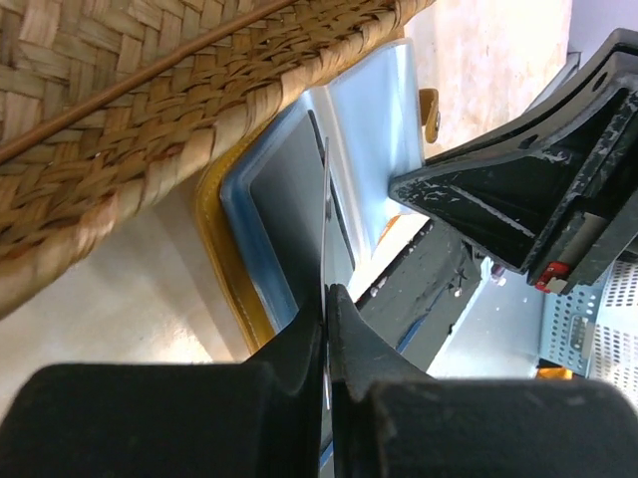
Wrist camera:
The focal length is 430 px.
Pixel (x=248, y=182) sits 13.1 cm from the camera.
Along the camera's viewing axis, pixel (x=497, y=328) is 50.6 cm out.
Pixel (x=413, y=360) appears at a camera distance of 31.1 cm.
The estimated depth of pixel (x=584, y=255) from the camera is 17.4 cm.
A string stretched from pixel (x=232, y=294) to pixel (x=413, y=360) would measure 21.3 cm.
